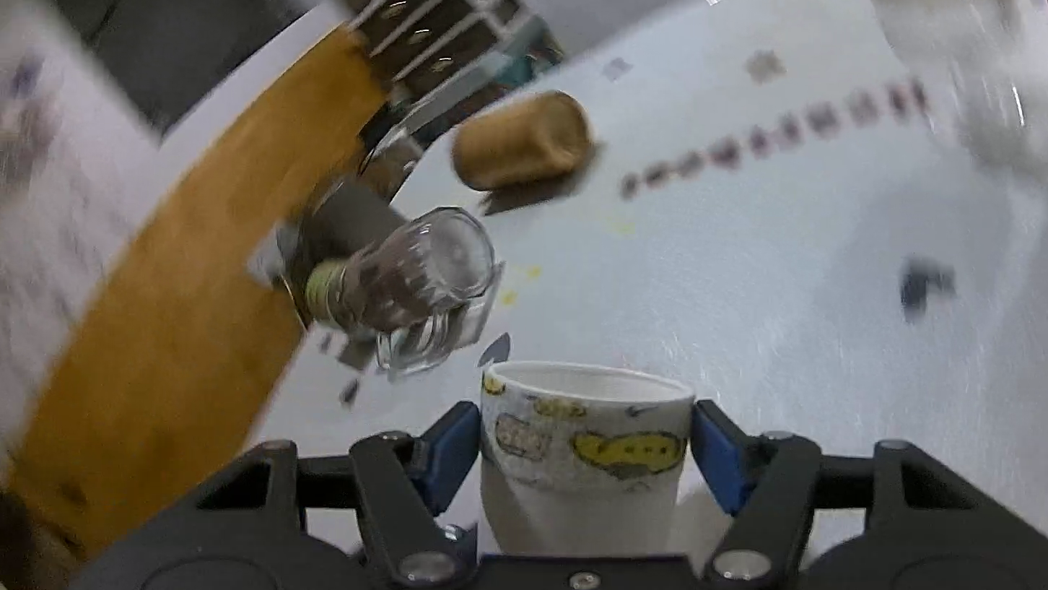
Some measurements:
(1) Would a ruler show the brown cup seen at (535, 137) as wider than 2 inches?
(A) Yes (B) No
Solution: (A)
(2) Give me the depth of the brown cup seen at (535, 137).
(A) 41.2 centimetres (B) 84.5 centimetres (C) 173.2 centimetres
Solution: (A)
